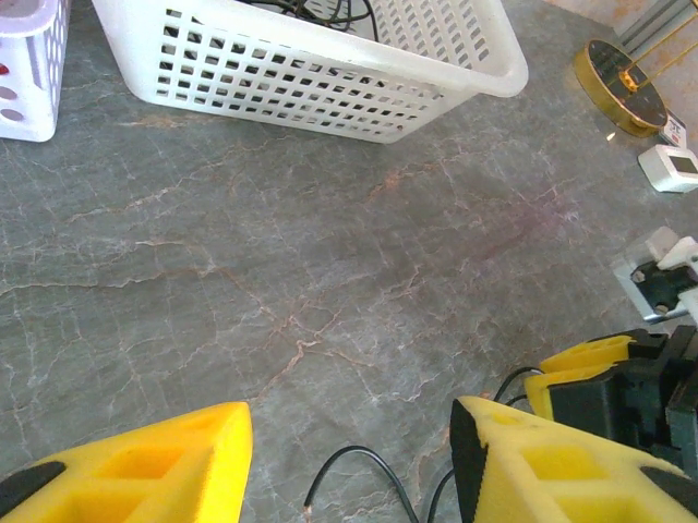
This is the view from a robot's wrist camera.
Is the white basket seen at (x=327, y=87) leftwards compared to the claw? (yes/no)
yes
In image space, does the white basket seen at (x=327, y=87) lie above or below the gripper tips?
above
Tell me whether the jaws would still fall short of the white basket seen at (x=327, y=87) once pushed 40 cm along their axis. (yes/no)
no
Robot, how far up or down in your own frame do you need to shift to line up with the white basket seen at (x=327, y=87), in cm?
5.5 cm up
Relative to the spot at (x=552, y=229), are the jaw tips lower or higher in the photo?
lower
